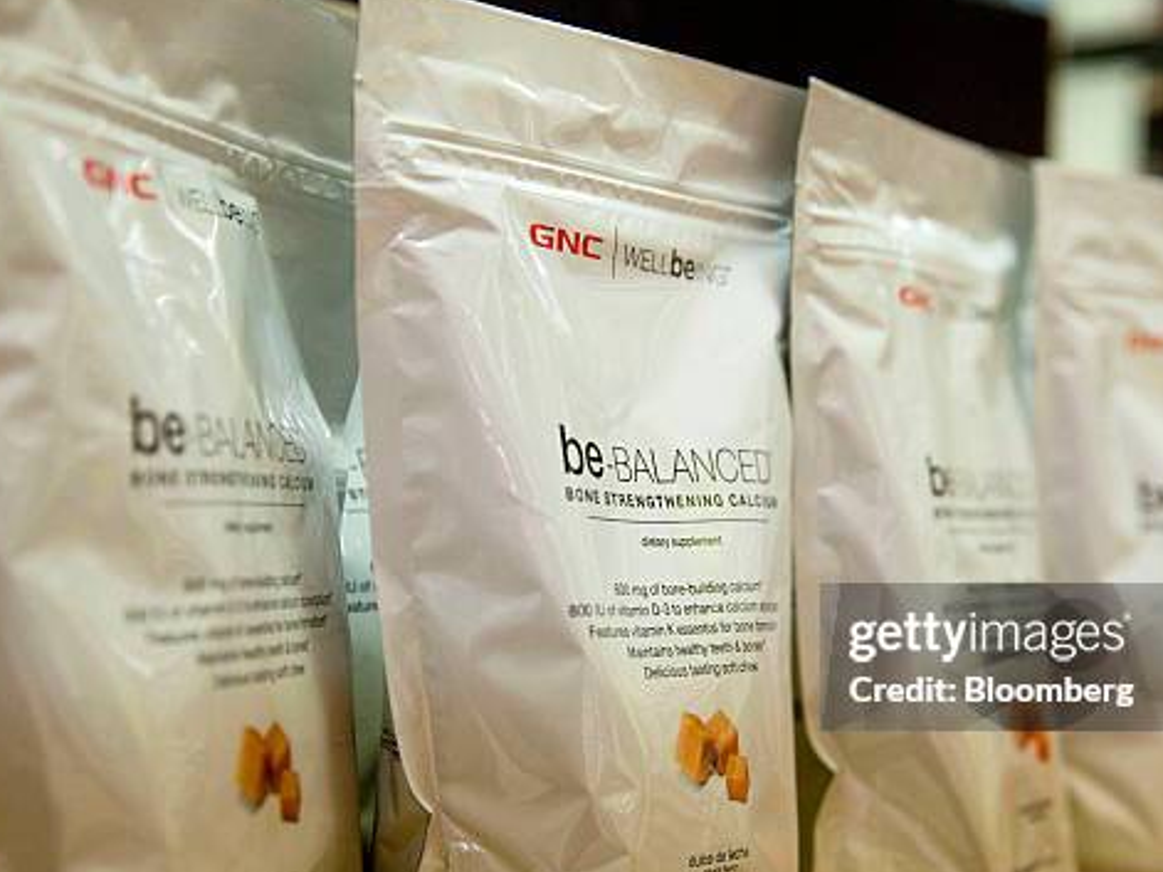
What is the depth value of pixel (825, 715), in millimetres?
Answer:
643
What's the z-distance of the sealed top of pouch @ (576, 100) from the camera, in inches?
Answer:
24
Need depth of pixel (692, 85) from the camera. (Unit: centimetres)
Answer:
62
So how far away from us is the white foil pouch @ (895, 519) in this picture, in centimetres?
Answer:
65
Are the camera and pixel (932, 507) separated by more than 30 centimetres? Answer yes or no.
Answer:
Yes.
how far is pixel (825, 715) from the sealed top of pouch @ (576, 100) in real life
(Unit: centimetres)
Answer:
18
